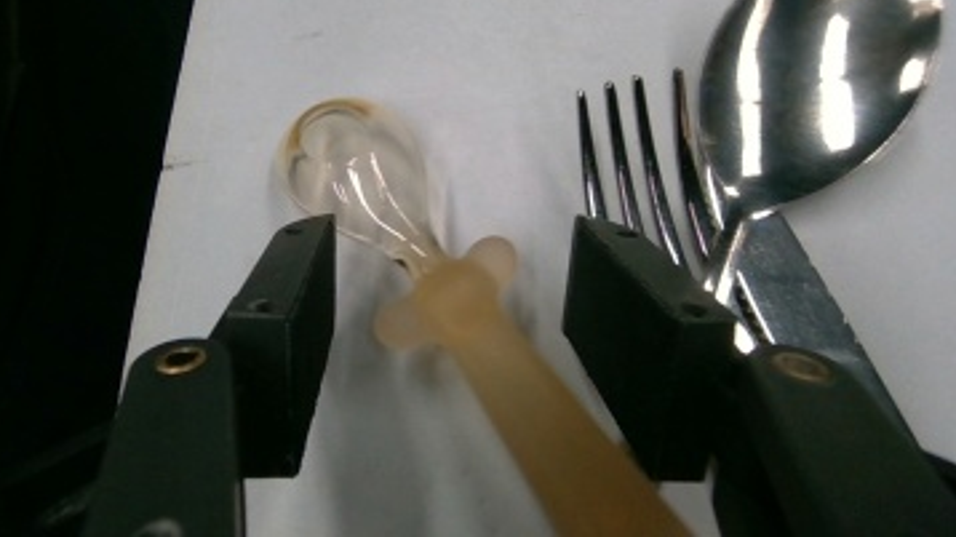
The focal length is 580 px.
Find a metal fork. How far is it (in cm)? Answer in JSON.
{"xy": [623, 161], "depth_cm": 12.0}
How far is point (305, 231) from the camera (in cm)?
9.1
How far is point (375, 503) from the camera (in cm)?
9.9
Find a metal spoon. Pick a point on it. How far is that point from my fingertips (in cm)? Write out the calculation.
Where the fingertips would meet: pixel (440, 250), depth ≈ 11.2 cm
Metal spoon: pixel (818, 68), depth ≈ 11.4 cm
Forward = object depth - fingertip depth = 11.4 - 11.2 = 0.2 cm
Right of the fingertips ≈ 7.5 cm
Down from the fingertips ≈ -3.6 cm
Straight-line distance = √(forward² + right² + down²) = √(0.2² + 7.5² + (-3.6)²) = 8.3 cm
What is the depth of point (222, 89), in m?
0.135
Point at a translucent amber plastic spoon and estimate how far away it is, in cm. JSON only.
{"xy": [457, 324], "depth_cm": 8.8}
